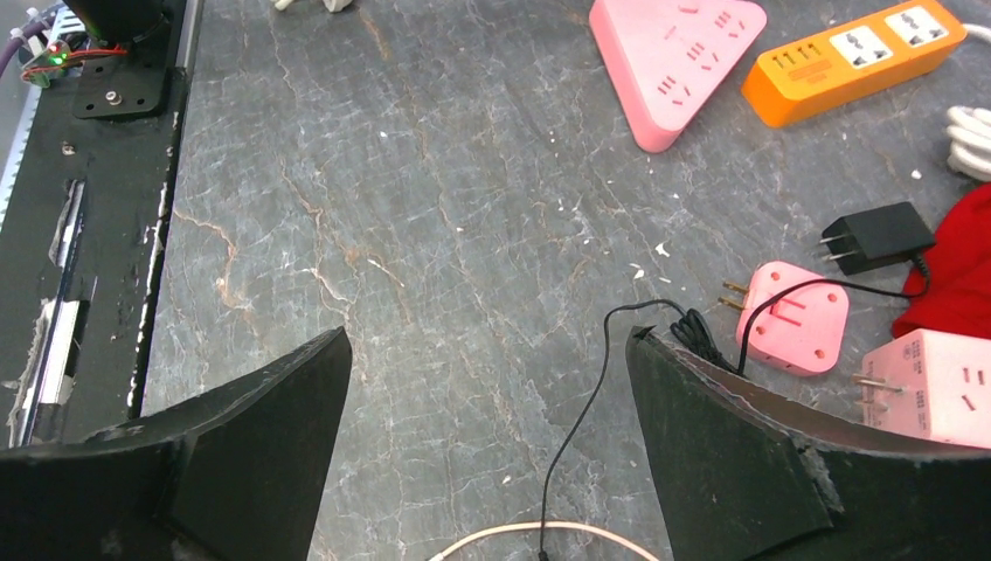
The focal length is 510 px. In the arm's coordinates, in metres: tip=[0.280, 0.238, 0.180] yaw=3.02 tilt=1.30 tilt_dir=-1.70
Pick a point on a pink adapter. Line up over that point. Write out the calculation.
Pink adapter: at (672, 41)
Spot straight below the gripper: (490, 423)
Offset right in the picture ≈ 0.136 m
Offset up in the picture ≈ 0.270 m
Picture right, in the arm's axes = (cos(yaw), sin(yaw)) = (cos(3.02), sin(3.02)) = (-0.993, 0.121)
Picture up, in the arm's axes = (-sin(yaw), cos(yaw)) = (-0.121, -0.993)
Move = offset right · picture right + offset up · picture up = 0.136 · (-0.993, 0.121) + 0.270 · (-0.121, -0.993) = (-0.168, -0.252) m
New position = tip + move = (0.280, 0.238) + (-0.168, -0.252) = (0.112, -0.014) m
Length of the move = √((-0.168)² + (-0.252)²) = 0.303 m
Lined up already (within 0.02 m)? 0.303 ≥ 0.02, so no
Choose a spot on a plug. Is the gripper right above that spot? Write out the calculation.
Plug: at (882, 236)
Spot straight below the gripper: (490, 423)
Offset right in the picture ≈ 0.252 m
Offset up in the picture ≈ 0.109 m
Picture right, in the arm's axes = (cos(yaw), sin(yaw)) = (cos(3.02), sin(3.02)) = (-0.993, 0.121)
Picture up, in the arm's axes = (-sin(yaw), cos(yaw)) = (-0.121, -0.993)
Move = offset right · picture right + offset up · picture up = 0.252 · (-0.993, 0.121) + 0.109 · (-0.121, -0.993) = (-0.263, -0.078) m
New position = tip + move = (0.280, 0.238) + (-0.263, -0.078) = (0.017, 0.160) m
Length of the move = √((-0.263)² + (-0.078)²) = 0.274 m
Lined up (within 0.02 m)? 0.274 ≥ 0.02, so no
